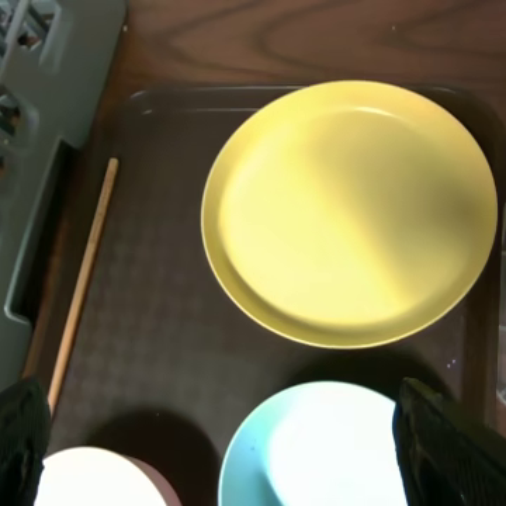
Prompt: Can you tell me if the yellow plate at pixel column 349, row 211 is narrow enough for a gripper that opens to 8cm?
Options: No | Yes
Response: No

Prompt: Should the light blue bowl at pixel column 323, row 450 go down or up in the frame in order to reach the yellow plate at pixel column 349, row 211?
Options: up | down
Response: up

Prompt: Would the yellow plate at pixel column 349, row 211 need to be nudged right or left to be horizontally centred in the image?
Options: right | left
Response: left

